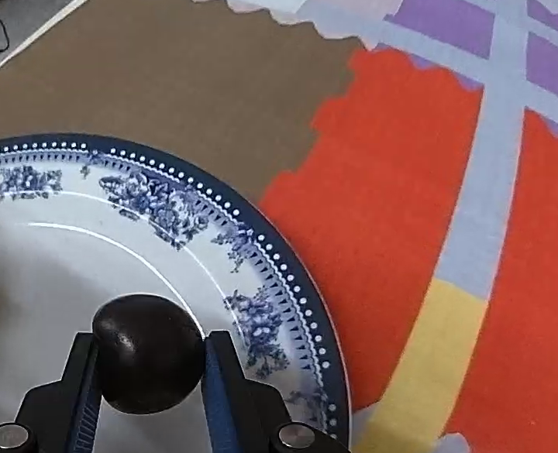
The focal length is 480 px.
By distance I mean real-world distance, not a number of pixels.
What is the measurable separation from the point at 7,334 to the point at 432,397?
14.7cm

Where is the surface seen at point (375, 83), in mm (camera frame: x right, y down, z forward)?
(50, -69, 228)

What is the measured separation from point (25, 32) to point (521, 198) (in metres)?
1.697

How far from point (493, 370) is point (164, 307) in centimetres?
11.9

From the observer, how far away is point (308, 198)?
187mm

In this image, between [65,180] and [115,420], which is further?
[65,180]

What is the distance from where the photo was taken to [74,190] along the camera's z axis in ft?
0.556

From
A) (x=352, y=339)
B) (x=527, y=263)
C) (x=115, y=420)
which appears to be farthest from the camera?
(x=527, y=263)

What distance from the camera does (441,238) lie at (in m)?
0.183

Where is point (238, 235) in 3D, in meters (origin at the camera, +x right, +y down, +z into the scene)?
(-0.014, 0.003, 0.161)

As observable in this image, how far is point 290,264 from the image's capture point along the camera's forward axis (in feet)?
0.506

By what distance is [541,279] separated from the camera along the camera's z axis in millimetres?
176

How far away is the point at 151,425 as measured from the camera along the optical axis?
0.132 metres

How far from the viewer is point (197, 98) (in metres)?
0.214

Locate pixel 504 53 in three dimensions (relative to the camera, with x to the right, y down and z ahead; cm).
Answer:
(14.4, -10.1, 25.7)

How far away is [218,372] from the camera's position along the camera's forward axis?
0.103 m

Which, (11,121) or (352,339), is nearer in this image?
(352,339)

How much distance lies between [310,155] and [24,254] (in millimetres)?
121

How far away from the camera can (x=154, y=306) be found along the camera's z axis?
4.32 inches

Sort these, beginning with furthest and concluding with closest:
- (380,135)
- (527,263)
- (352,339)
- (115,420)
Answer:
1. (380,135)
2. (527,263)
3. (352,339)
4. (115,420)

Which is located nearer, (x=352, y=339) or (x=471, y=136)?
(x=352, y=339)

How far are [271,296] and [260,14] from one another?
177 millimetres

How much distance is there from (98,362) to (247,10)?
0.728ft
